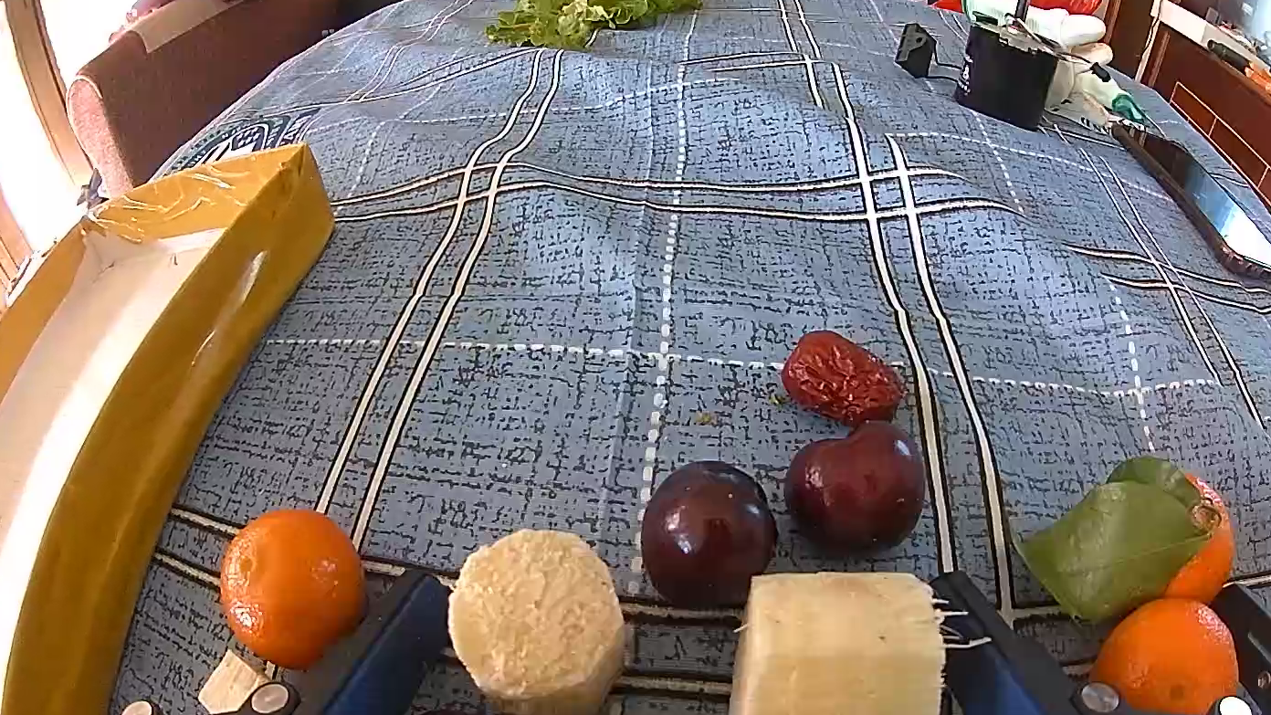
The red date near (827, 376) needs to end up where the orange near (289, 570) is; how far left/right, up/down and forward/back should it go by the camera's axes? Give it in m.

left: 0.109 metres / down: 0.039 metres / back: 0.043 metres

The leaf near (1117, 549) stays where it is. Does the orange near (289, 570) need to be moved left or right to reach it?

right

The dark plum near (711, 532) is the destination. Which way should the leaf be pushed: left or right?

left

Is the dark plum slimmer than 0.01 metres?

nope

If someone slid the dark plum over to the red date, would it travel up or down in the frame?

up

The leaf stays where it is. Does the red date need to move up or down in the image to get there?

down

